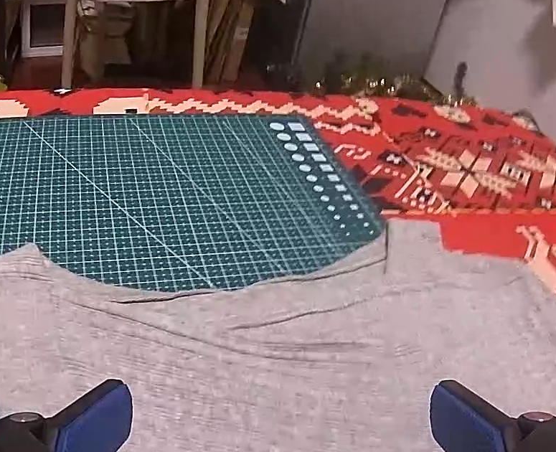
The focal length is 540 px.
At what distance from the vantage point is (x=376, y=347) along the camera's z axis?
253 mm

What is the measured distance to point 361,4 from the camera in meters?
1.571

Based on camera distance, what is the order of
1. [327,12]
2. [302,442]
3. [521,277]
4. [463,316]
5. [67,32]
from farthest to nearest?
1. [327,12]
2. [67,32]
3. [521,277]
4. [463,316]
5. [302,442]

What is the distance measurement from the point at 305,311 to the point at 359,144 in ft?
0.782

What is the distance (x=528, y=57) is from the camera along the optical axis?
4.719ft

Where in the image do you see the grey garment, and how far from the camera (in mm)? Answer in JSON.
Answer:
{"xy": [284, 374], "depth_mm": 233}

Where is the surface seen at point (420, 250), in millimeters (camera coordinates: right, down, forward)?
(89, 14, 324)

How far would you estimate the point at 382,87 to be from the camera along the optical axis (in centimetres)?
159.2

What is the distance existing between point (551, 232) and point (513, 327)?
159 millimetres

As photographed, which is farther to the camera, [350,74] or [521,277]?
[350,74]

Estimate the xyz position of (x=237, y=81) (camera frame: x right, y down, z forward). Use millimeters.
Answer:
(-133, -473, 1703)

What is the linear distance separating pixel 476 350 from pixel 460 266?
0.072 m

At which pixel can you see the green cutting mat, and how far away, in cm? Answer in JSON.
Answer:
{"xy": [155, 194], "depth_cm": 35.1}

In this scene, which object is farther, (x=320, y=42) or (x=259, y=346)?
(x=320, y=42)

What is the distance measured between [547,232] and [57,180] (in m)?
0.384

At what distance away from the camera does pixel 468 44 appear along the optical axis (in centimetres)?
166.8

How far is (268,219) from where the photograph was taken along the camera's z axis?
0.350 metres

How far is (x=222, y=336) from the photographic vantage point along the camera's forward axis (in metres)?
0.242

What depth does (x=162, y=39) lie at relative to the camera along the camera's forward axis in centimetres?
154.5

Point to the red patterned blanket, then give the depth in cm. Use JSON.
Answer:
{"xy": [535, 173], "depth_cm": 50.0}
